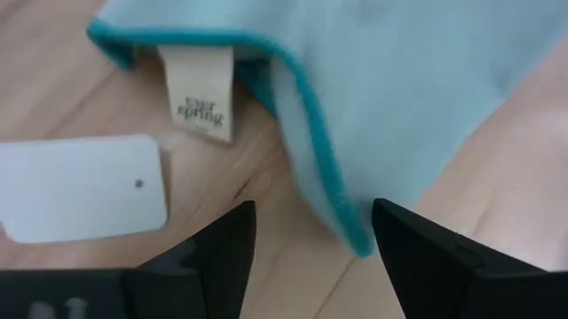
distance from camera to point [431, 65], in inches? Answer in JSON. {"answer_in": 5.3}
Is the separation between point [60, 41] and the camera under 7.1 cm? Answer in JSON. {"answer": false}
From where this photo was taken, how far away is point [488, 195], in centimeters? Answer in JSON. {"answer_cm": 13.9}
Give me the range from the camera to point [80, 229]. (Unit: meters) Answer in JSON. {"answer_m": 0.102}
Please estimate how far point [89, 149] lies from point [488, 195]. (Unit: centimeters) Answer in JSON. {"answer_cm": 17.6}
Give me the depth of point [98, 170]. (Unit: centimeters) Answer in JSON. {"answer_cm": 10.5}
